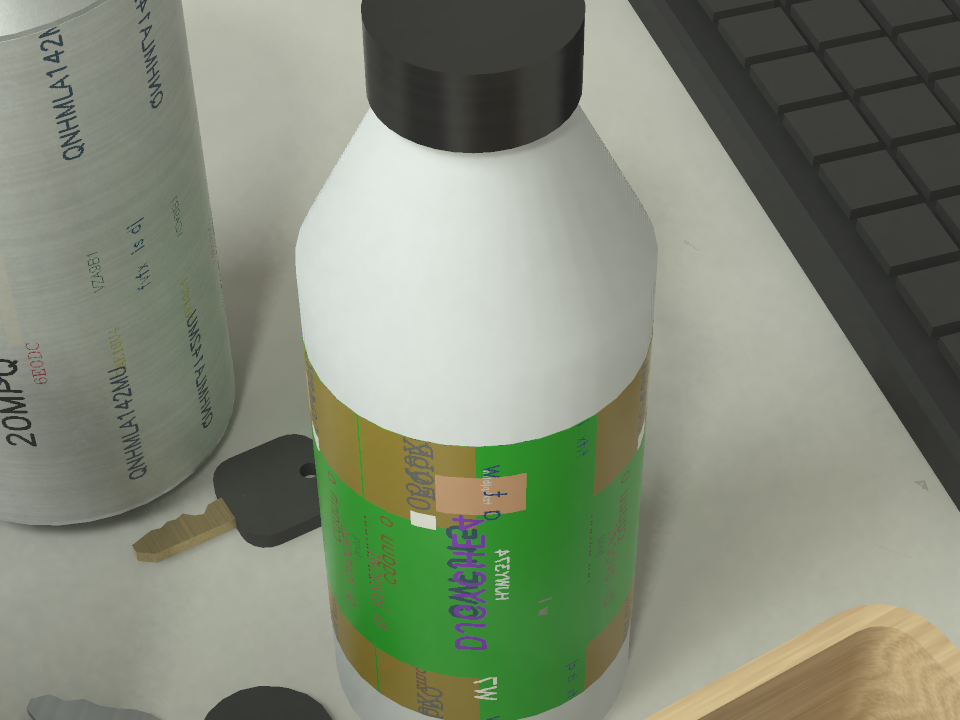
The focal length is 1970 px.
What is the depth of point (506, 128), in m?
0.260
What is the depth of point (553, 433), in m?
0.287
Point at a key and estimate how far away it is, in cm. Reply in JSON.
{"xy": [249, 501], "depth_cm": 38.6}
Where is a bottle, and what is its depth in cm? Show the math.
Position in the image: (478, 371)
Edge pixels: (305, 360), (650, 360)
Size in the image = 650 - 305 = 345 px
Physical size ≈ 5.2 cm
Depth = focal length · physical size / size in the image = 1970 · 5.2 / 345 = 29.7 cm
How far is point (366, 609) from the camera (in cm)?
32.6
